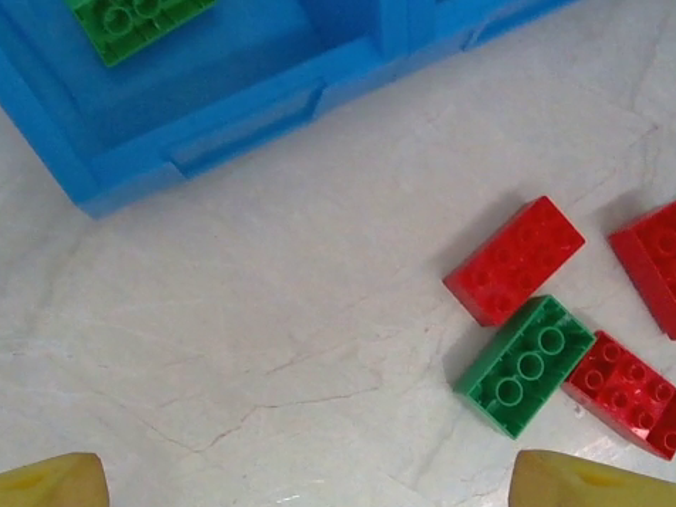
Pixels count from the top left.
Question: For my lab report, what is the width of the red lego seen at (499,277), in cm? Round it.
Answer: The red lego seen at (499,277) has a width of 3 cm.

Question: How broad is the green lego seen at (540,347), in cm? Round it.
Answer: The real-world width of the green lego seen at (540,347) is close to 4 cm.

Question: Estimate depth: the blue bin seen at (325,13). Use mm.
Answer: The z-distance from the camera to the blue bin seen at (325,13) is 267 mm.

